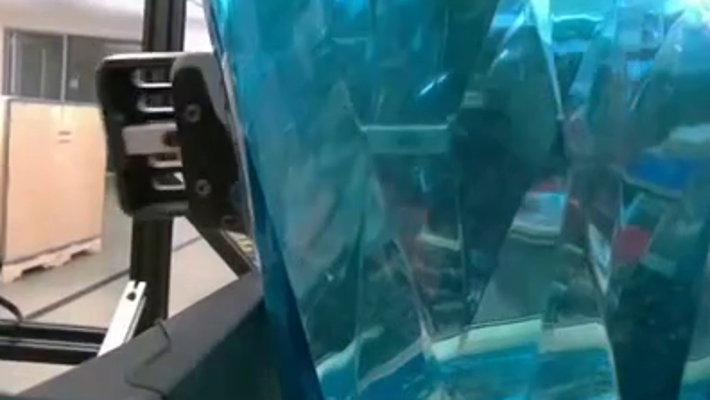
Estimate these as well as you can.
- the spot at pixel <171, 135> depth: 0.21 meters.
- depth of the spot at pixel <630, 280>: 0.07 meters.
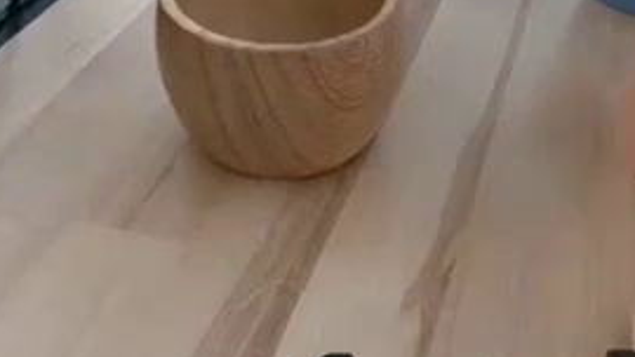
- the spot at pixel <579, 240> depth: 0.28 meters.
- depth of the spot at pixel <516, 327>: 0.25 meters.
